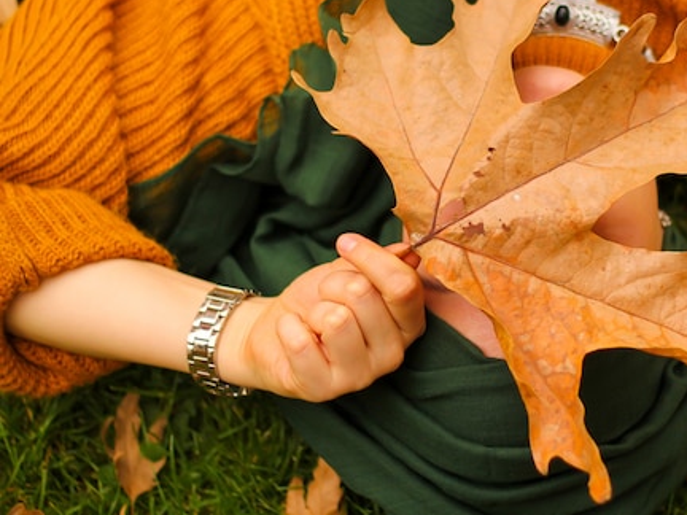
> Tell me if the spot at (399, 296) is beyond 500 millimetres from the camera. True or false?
True.
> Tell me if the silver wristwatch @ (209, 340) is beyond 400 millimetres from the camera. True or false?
True.
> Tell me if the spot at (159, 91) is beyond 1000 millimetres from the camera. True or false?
False.
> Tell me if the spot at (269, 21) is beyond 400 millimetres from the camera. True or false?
True.
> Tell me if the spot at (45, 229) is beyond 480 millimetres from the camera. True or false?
True.
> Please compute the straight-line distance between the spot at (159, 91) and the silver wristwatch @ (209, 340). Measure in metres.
Around 0.141 metres.
